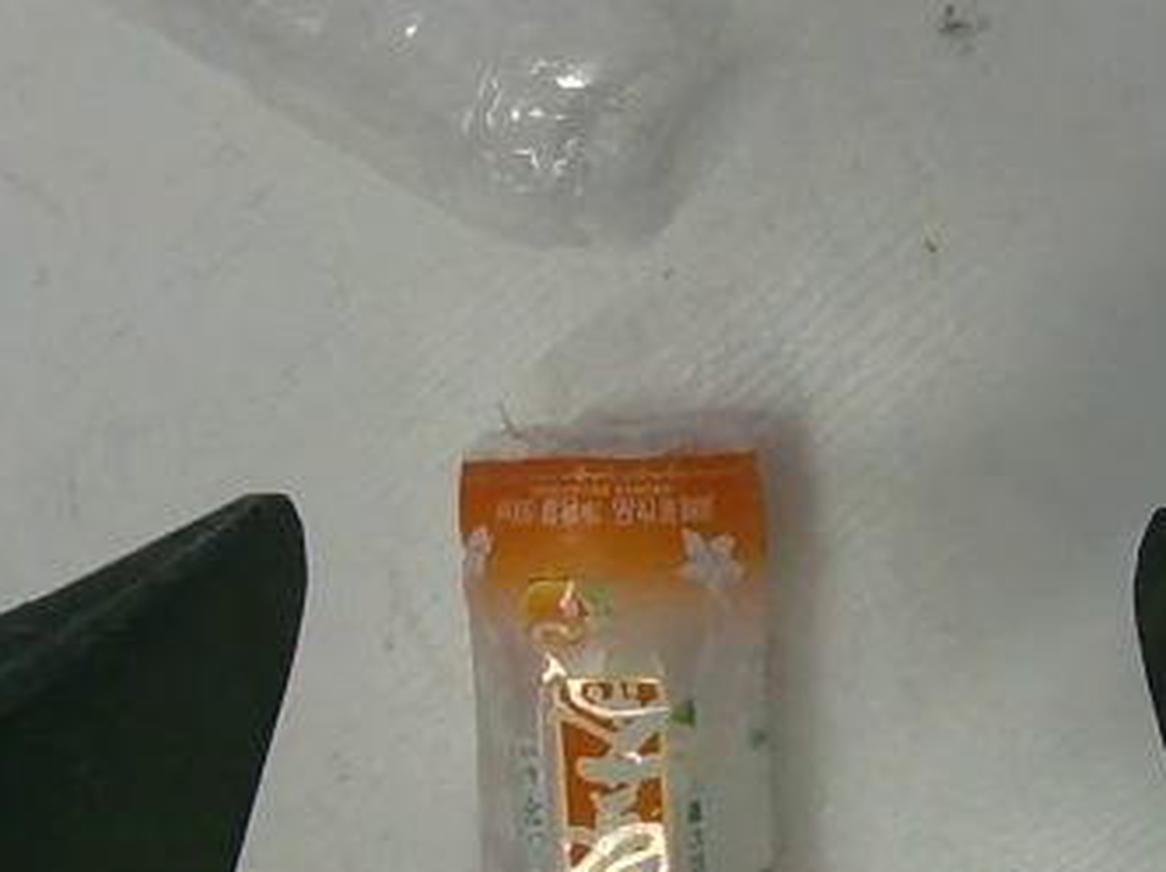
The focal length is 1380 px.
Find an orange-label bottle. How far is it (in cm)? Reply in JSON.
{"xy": [618, 541], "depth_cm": 27.0}
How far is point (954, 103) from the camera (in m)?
0.32
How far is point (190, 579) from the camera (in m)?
0.12
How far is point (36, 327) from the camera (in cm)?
37.6
